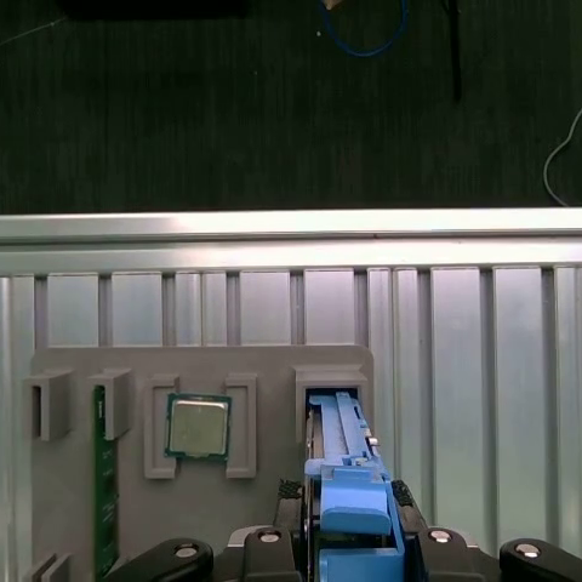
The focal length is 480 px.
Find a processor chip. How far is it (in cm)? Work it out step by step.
Position in the image: (198, 418)
Endpoints: (196, 458), (199, 396)
Span in pixels = sqrt((199 - 196)**2 + (458 - 396)**2) = 62 px
Actual span ~ 3.5 cm
Distance = focal length * actual span / span in pixels = 480 * 3.5 / 62 = 27.1 cm
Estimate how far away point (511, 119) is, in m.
1.136
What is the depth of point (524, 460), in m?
0.298
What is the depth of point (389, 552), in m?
0.114
